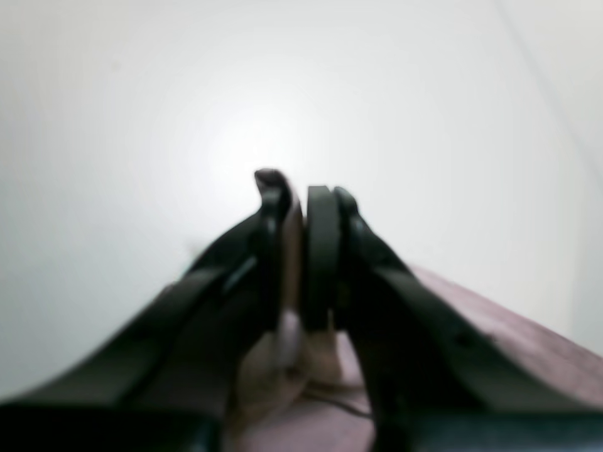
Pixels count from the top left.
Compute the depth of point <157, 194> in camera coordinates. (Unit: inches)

5.8in

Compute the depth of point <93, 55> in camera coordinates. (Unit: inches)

6.0in

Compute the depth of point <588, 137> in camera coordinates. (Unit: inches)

11.3in

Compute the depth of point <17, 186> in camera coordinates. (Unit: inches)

5.1in

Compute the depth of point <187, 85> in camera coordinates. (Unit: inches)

6.5in

